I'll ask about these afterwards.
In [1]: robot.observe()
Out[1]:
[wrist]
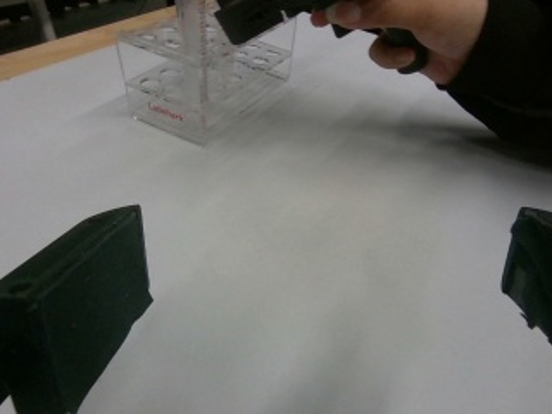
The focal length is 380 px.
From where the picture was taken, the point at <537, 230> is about 75mm away.
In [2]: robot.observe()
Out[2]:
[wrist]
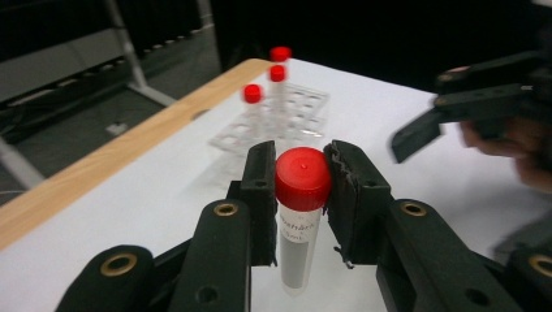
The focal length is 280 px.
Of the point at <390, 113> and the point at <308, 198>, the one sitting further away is the point at <390, 113>.
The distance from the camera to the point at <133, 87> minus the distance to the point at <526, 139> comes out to 1558mm.
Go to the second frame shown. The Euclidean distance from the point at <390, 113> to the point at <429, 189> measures 163mm.
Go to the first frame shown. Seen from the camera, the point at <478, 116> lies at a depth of 323mm.
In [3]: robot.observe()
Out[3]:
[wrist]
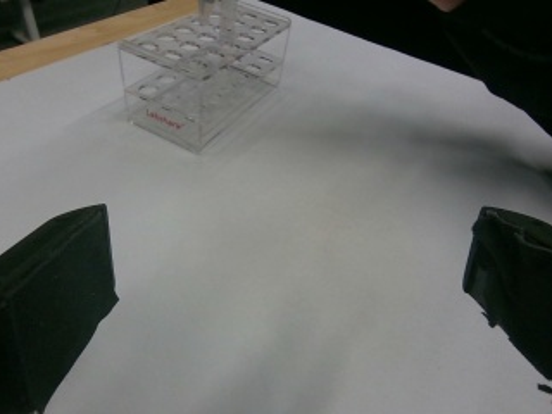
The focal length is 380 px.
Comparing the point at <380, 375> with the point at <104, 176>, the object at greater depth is the point at <104, 176>.
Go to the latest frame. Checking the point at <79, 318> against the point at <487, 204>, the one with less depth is the point at <79, 318>.
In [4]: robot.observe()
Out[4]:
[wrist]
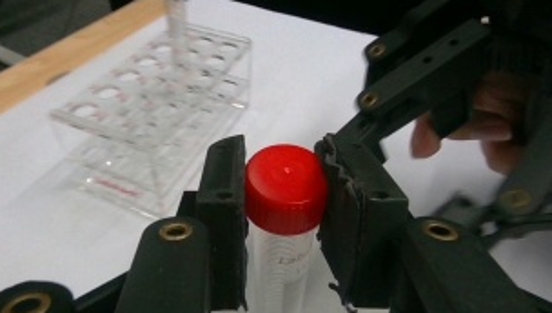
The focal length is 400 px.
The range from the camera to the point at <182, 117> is 263mm.
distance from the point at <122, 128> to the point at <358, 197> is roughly 203mm
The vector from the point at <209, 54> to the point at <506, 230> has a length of 260mm.
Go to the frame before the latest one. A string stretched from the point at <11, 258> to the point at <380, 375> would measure 203mm.
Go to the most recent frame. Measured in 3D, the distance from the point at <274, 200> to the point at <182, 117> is 187mm.
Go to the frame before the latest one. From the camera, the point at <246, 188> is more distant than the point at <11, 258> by 238mm.
